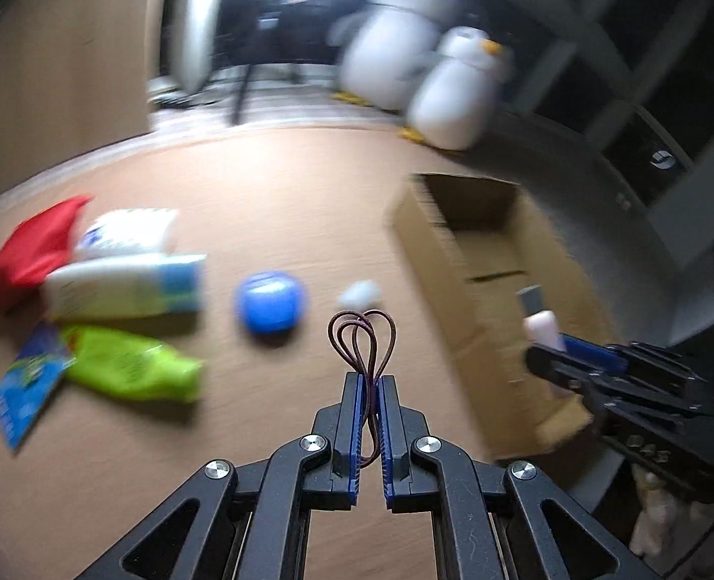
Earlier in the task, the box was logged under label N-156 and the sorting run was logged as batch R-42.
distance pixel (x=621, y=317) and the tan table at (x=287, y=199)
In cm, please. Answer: 59.2
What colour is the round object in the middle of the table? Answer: The round object is blue.
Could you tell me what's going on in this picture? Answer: A black gripper holds a looped dark cord above a tan table with a cardboard box, some tubes and other small items, while another gripper holds something over the box.
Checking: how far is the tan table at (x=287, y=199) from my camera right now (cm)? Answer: 31.4
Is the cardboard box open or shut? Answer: Open at the top
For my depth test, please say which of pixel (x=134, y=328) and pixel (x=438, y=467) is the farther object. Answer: pixel (x=134, y=328)
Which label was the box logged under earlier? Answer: The box was logged under label N-156.
